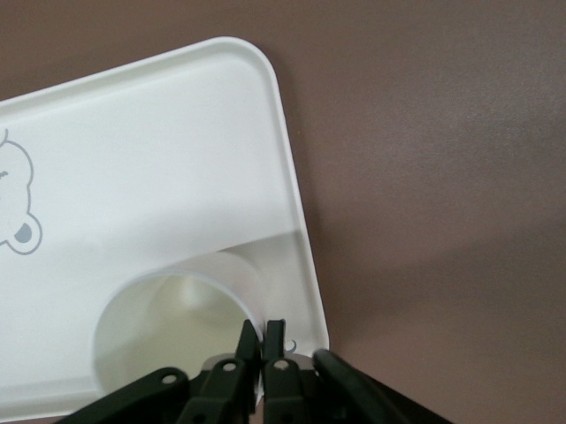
1. Which is nearer to the camera, would you say: the spot at (215, 409) or the spot at (312, 108)?
(A) the spot at (312, 108)
(B) the spot at (215, 409)
(B)
2. Not the pixel distance, the real one: how far is the spot at (312, 108) from the spot at (215, 409)?
(A) 17 centimeters
(B) 9 centimeters
(C) 5 centimeters
(D) 3 centimeters
(A)
3. Camera distance of the spot at (306, 314)?
(A) 14 centimeters
(B) 33 centimeters
(C) 22 centimeters
(C)
4. At what distance from the camera does the spot at (20, 278) appear?
(A) 25 centimeters
(B) 17 centimeters
(C) 12 centimeters
(A)
5. the spot at (270, 345) further from lens than the spot at (518, 147)
(A) Yes
(B) No
(B)
6. What is the direct line distance between the spot at (20, 278) and the spot at (518, 147)?
(A) 16 centimeters
(B) 3 centimeters
(C) 35 centimeters
(D) 7 centimeters
(C)
7. In this photo, does the spot at (358, 318) lie less than 15 centimeters from the point the shot was taken from?
(A) Yes
(B) No
(B)
